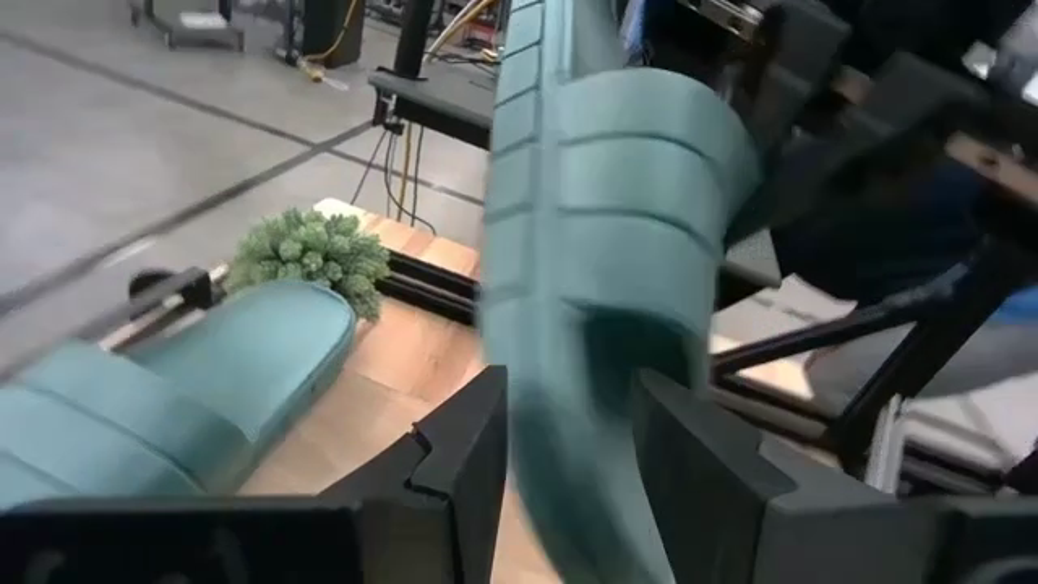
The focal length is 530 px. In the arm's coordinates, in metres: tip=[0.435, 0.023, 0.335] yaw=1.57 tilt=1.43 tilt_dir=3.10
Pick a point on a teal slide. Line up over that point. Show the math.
Teal slide: at (625, 171)
Going straight down, the gripper lands at: (559, 418)
Gap right in the picture: about 0.007 m
Gap up in the picture: about 0.052 m
Picture right, in the arm's axes = (cos(yaw), sin(yaw)) = (cos(1.57), sin(1.57)) = (0.001, 1.000)
Picture up, in the arm's axes = (-sin(yaw), cos(yaw)) = (-1.000, 0.001)
Move = gap right * picture right + gap up * picture up = 0.007 * (0.001, 1.000) + 0.052 * (-1.000, 0.001) = (-0.052, 0.007) m
Target = tip + move = (0.435, 0.023) + (-0.052, 0.007) = (0.383, 0.030) m
Length of the move = sqrt((-0.052)^2 + 0.007^2) = 0.052 m
Lined up before moving (within 0.02 m)? 0.052 >= 0.02, so no
